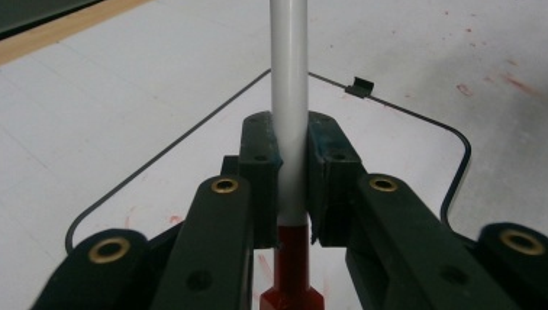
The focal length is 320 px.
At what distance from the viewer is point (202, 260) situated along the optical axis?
0.053m

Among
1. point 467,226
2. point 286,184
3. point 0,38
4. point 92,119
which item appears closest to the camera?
point 286,184

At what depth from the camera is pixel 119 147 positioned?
0.213 meters

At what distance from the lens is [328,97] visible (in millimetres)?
239

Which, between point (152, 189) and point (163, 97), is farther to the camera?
point (163, 97)

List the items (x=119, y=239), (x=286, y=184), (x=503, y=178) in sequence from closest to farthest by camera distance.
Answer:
(x=119, y=239) → (x=286, y=184) → (x=503, y=178)

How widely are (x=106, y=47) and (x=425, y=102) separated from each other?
0.954 ft

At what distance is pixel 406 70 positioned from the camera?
269 millimetres

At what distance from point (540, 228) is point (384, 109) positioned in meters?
0.113

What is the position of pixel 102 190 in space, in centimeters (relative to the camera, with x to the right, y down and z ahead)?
(-10.4, 2.2, 18.8)

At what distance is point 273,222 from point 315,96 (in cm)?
17.5

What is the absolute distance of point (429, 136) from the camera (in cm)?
21.0

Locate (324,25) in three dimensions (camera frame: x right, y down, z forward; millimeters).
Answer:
(51, -133, 325)

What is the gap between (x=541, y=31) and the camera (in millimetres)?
310

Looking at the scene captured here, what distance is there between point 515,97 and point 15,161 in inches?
14.24

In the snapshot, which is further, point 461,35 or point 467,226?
point 461,35

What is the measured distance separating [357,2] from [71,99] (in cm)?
30.8

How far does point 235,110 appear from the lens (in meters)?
0.231

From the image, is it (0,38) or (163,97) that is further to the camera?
(0,38)

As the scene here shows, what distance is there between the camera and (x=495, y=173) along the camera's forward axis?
19.3 centimetres

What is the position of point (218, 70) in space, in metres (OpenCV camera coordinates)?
(-0.048, -0.073, 0.273)

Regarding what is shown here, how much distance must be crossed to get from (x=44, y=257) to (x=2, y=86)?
187mm

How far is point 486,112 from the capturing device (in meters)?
0.231
